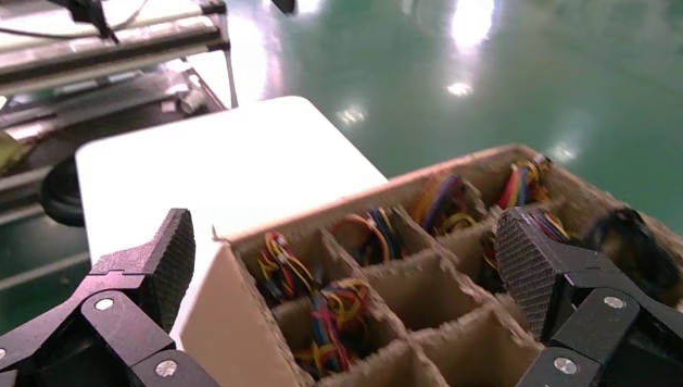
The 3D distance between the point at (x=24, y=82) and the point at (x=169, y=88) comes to 32 inches.
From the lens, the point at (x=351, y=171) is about 39 inches away.
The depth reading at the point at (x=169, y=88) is 78 inches.
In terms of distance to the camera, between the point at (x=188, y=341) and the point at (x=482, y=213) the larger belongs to the point at (x=482, y=213).
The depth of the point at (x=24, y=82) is 47 inches.
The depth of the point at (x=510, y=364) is 16 inches.
